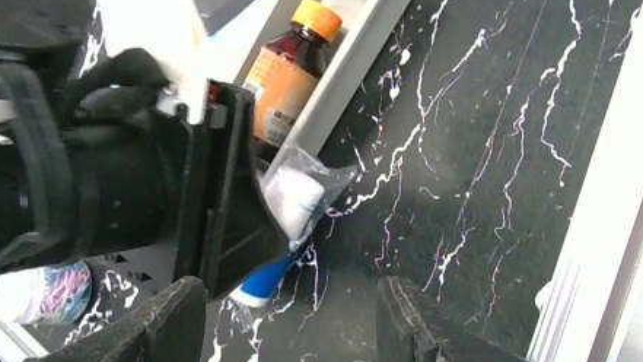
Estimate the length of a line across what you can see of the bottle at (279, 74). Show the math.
True size ≈ 3.8 cm
Edges: (256, 61), (311, 92)
Size in the image = √((311 - 256)² + (92 - 61)²) = 63 px
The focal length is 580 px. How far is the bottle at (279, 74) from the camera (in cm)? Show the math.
Distance = focal length · true size / size in the image = 580 · 3.8 / 63 = 35.0 cm
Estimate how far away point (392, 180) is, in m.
0.333
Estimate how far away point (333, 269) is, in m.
0.346
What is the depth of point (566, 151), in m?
0.279
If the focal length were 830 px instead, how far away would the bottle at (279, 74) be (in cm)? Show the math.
Distance = focal length · true size / size in the image = 830 · 3.8 / 63 = 50.1 cm
